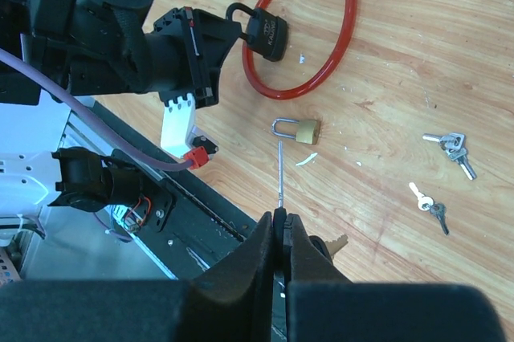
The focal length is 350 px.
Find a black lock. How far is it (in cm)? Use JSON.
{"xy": [266, 37], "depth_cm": 44.9}
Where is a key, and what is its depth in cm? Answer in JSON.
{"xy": [438, 208], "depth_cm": 36.0}
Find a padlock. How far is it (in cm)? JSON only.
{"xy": [306, 136], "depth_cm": 43.6}
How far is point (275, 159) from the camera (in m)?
0.473
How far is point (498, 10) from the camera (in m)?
0.347
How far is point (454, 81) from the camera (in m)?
0.363
